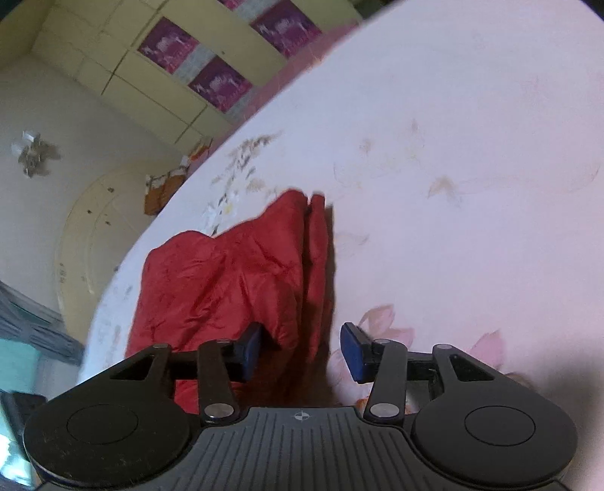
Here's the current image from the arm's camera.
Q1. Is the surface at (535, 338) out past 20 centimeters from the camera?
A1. no

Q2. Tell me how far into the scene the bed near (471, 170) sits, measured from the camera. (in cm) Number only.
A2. 15.5

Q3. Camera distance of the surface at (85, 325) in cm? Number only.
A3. 116.1

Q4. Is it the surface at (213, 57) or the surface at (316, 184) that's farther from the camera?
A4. surface at (213, 57)

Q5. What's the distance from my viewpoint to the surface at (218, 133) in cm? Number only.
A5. 238.3

